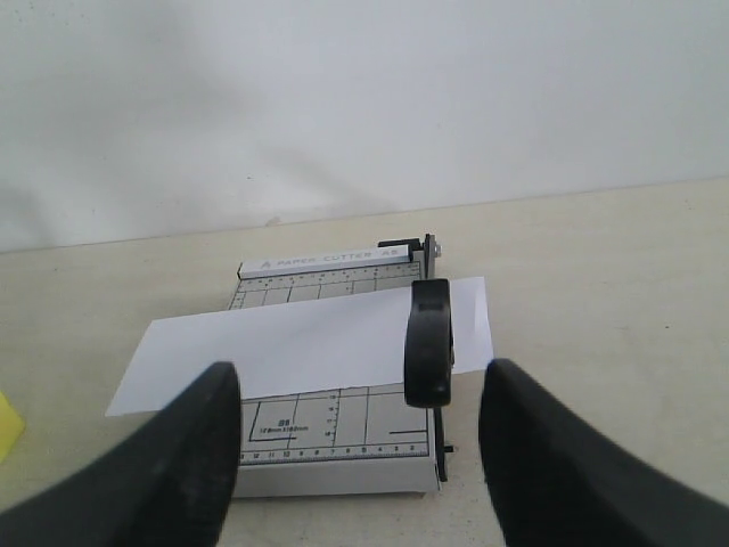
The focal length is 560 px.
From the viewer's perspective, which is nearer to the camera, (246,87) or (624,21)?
(624,21)

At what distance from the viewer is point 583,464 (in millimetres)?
78

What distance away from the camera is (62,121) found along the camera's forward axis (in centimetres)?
63.2

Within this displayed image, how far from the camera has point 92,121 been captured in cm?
62.9

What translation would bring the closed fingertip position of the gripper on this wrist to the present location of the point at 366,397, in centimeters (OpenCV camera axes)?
(0.3, 7.0, 26.6)

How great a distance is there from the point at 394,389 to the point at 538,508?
0.999ft

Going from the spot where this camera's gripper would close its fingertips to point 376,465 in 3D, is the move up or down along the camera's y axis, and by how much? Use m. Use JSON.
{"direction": "down", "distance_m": 0.101}

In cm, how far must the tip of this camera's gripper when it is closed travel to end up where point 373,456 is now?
24.5

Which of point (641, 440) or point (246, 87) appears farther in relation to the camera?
point (246, 87)

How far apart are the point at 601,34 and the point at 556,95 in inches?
2.60

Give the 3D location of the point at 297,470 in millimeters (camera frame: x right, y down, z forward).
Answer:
(-41, 139, 354)

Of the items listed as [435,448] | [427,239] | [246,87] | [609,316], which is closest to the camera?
[435,448]

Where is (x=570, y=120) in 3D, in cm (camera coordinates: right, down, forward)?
(21.3, -13.2, 58.1)

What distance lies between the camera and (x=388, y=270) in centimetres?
50.3

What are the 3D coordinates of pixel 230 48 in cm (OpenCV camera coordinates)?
(-13.3, -20.1, 56.8)

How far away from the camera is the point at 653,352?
42.2 centimetres

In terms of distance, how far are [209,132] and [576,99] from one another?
390mm

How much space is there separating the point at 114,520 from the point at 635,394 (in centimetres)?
40.1

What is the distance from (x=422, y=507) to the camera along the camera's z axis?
13.88 inches

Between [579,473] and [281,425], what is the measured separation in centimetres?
32.6

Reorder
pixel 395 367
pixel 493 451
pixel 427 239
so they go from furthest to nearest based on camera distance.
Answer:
1. pixel 427 239
2. pixel 395 367
3. pixel 493 451

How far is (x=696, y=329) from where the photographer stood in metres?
0.433

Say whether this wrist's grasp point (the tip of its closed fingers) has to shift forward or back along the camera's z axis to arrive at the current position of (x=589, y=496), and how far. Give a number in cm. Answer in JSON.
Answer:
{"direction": "back", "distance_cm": 5.0}

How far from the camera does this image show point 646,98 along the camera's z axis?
562 mm

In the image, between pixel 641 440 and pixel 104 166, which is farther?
pixel 104 166

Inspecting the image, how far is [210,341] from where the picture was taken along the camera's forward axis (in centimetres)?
46.7

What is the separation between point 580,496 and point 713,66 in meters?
0.594
